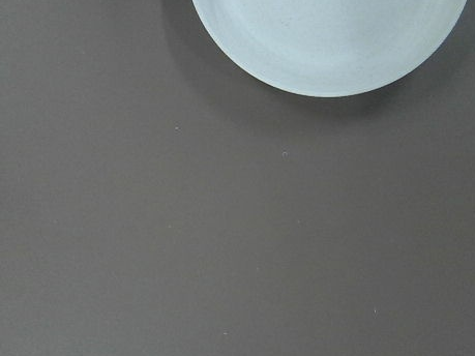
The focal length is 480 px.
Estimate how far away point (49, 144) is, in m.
0.360
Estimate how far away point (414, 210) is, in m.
0.351
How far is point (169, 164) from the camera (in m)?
0.357
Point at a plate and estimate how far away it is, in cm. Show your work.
Location: (327, 12)
Opposite edges: (198, 13), (461, 13)
Apparent size = 461 - 198 = 263 px
Real size ~ 18.4 cm
Depth = focal length * real size / apparent size = 480 * 18.4 / 263 = 33.6 cm
